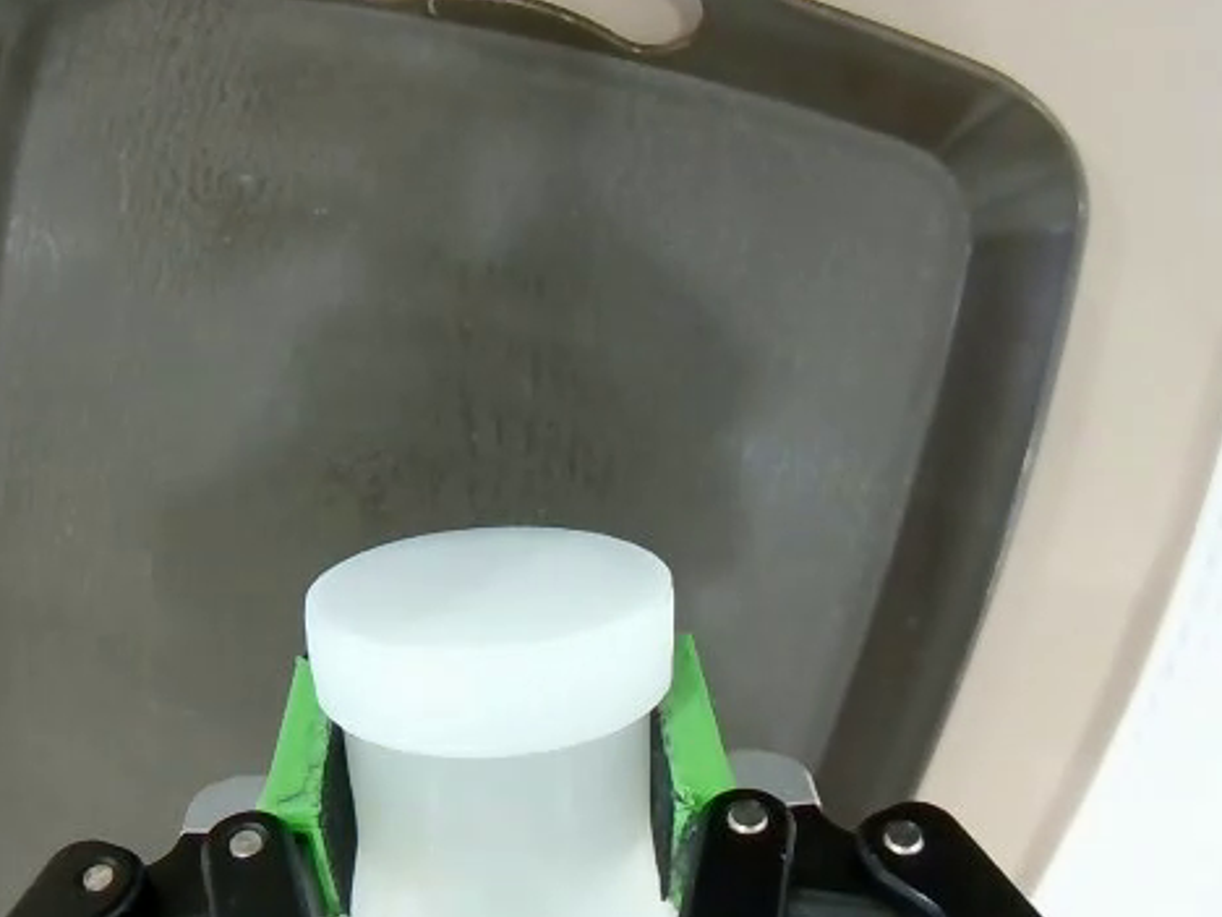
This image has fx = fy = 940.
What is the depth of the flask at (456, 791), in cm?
13.1
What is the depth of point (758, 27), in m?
0.18
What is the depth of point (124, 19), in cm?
19.7
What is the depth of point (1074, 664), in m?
0.24
